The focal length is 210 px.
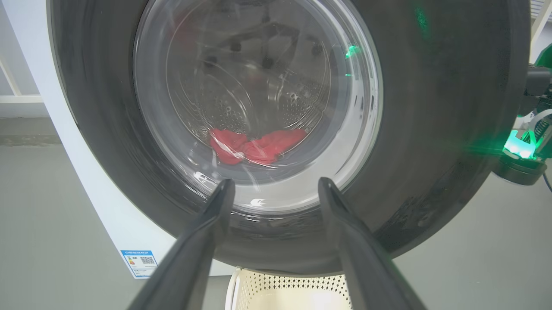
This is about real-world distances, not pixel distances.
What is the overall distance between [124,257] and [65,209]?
0.461m

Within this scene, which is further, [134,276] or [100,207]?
[134,276]

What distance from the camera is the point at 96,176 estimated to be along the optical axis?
0.340 m

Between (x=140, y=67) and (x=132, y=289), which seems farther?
(x=132, y=289)

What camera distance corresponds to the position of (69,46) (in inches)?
8.49

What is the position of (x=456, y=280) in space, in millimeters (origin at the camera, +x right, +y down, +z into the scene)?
(483, 342, 531)

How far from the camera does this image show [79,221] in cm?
67.3

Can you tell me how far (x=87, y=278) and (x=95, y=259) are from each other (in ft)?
0.177

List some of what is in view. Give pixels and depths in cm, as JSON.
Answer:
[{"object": "empty basket", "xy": [293, 288], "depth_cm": 51.0}]

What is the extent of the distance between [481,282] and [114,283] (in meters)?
0.959

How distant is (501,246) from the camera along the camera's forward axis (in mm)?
613

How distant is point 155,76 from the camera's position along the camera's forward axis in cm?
29.3

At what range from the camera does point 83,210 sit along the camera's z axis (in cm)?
71.1

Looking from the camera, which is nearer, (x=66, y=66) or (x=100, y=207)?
(x=66, y=66)

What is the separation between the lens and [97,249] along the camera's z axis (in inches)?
23.40

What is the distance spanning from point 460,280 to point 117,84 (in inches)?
33.85

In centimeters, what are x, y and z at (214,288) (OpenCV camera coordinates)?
(-14.9, 33.6, 51.2)

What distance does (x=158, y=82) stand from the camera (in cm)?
29.6
